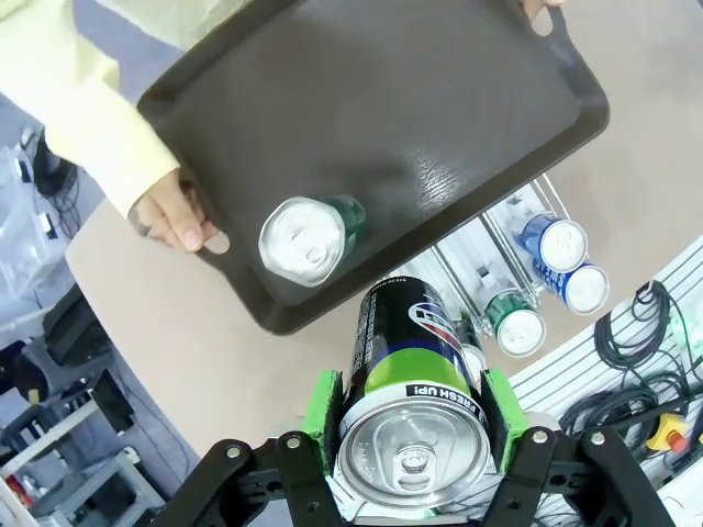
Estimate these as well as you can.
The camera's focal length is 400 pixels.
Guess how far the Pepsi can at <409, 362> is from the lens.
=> Roughly 4.9 in
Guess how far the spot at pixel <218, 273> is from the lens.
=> Roughly 22.6 in
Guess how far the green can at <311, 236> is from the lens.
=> Roughly 8.9 in
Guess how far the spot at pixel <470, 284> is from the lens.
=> Roughly 20.0 in
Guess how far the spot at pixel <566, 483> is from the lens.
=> Roughly 3.4 in
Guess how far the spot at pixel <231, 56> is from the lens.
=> Roughly 14.4 in
